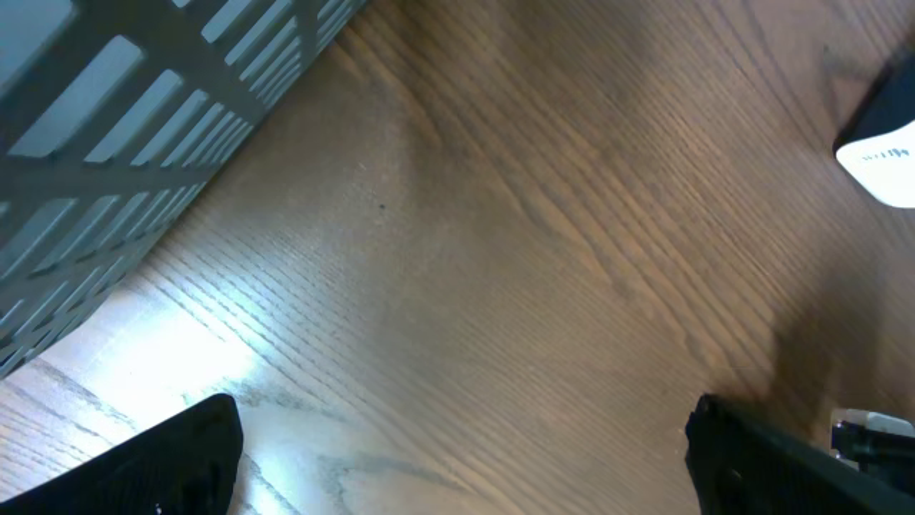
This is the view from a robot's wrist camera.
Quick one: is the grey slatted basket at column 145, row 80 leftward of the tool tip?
yep

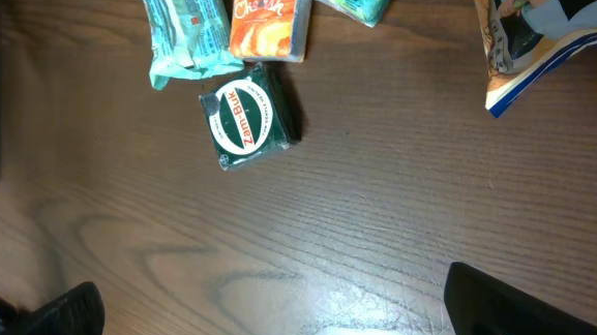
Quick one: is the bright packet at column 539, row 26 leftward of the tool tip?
nope

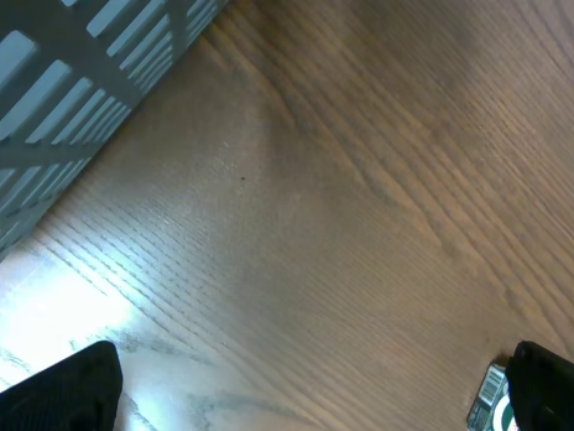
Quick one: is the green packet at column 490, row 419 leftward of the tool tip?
nope

